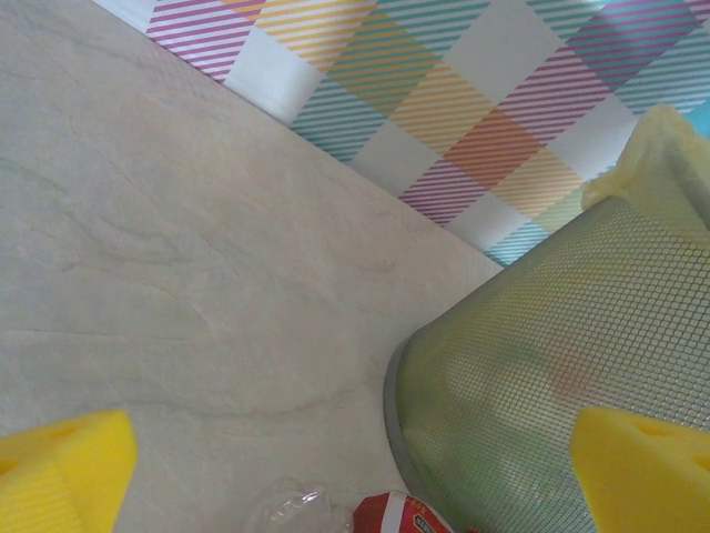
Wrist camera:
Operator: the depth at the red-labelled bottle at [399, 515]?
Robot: ~0.272 m
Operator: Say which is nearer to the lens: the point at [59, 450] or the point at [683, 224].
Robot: the point at [59, 450]
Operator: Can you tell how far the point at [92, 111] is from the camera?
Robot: ~0.362 m
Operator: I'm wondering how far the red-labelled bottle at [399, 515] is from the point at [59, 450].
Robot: ~0.249 m
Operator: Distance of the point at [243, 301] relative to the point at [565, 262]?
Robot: ~0.246 m
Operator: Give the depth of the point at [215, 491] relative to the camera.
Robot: ~0.273 m
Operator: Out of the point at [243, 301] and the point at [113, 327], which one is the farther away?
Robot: the point at [243, 301]
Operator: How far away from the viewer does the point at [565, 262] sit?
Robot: ~0.302 m
